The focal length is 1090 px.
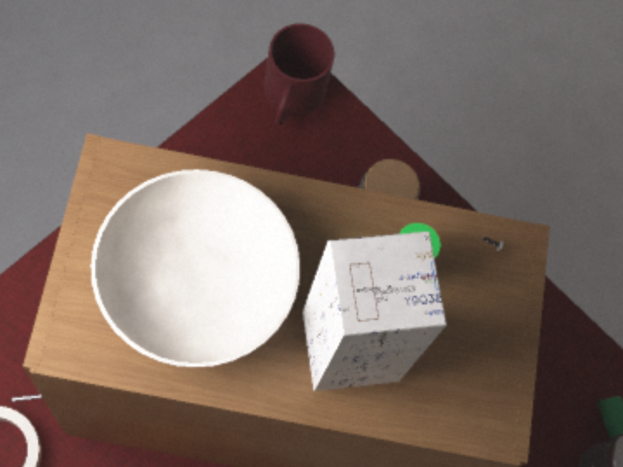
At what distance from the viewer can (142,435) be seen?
1.118 metres

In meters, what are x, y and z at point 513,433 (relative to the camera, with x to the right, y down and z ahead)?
(0.173, 0.172, 0.938)

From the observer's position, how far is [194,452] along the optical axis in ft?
3.827

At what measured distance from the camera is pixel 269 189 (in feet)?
3.251

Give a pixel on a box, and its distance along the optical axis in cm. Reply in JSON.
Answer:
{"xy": [372, 310], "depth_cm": 76.5}

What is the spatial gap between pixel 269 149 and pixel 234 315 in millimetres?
444

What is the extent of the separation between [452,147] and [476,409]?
1489mm

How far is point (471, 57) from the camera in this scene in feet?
8.086

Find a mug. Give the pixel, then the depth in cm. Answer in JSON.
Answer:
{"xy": [300, 61], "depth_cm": 138.8}

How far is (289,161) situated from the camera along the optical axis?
1.347 metres

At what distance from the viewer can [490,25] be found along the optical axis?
8.202ft

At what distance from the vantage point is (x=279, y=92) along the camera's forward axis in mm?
1323

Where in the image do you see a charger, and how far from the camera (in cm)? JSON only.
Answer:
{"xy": [615, 415], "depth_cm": 125.8}

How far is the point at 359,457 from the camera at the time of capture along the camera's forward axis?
1025 mm

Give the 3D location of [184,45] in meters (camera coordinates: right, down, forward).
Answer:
(-0.281, -0.414, 2.398)
